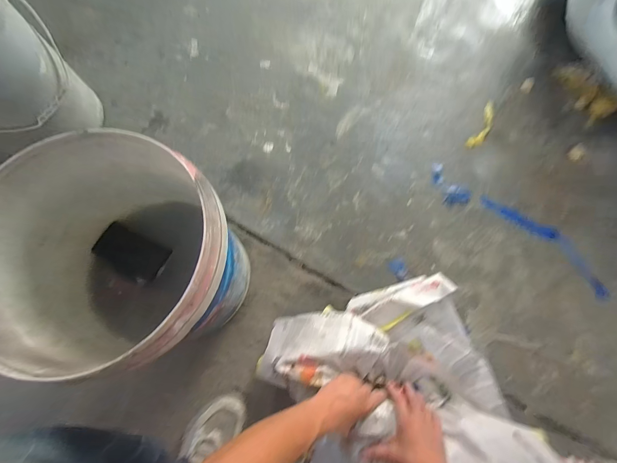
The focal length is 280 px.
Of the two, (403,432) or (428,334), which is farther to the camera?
(428,334)

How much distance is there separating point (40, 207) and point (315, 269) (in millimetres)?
512

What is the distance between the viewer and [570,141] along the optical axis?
31.77 inches

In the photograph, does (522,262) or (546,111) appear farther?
(546,111)

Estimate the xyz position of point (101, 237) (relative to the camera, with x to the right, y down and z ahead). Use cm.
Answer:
(-38.8, 1.1, 52.4)

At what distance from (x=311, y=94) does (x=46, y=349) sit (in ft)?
2.647

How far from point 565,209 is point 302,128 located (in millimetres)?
747

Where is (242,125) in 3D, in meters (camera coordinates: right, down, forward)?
(-0.186, -0.297, 0.785)

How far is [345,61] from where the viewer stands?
876 millimetres

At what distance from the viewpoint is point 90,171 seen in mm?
452

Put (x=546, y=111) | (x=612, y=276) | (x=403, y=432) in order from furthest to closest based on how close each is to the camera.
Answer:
(x=546, y=111) → (x=612, y=276) → (x=403, y=432)

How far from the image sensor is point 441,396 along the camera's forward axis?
579 millimetres

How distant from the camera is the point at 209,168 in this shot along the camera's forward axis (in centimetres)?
75.0

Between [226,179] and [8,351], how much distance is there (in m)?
0.516

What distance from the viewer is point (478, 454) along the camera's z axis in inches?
18.25

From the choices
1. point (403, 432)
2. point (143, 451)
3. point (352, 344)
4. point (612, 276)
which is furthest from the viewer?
point (612, 276)

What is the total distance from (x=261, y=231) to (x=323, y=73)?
1.754 ft

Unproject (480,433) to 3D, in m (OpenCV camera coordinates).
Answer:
(0.306, 0.359, 0.498)

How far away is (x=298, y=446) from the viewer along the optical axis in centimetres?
35.5

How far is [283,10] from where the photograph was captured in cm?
90.3

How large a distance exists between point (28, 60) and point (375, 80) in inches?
32.38

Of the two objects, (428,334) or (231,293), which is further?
(428,334)

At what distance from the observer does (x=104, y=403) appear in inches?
22.54
